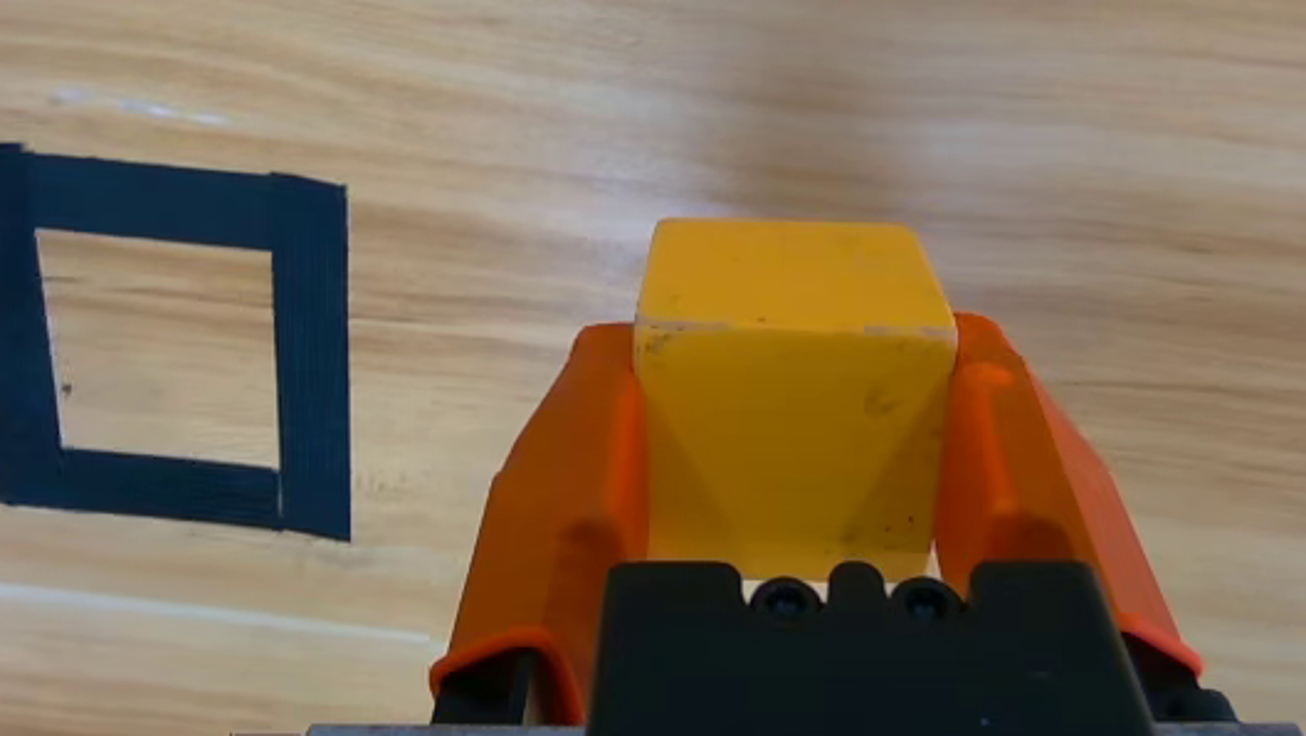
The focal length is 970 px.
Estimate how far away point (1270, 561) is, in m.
0.263
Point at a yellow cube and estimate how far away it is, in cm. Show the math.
Pixel: (791, 339)
Edges: (646, 396), (947, 404)
Apparent size = √((947 - 646)² + (404 - 396)²) = 301 px
Real size ≈ 4.0 cm
Distance = focal length × real size / apparent size = 970 × 4.0 / 301 = 12.9 cm
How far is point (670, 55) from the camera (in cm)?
22.8
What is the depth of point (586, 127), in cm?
23.4
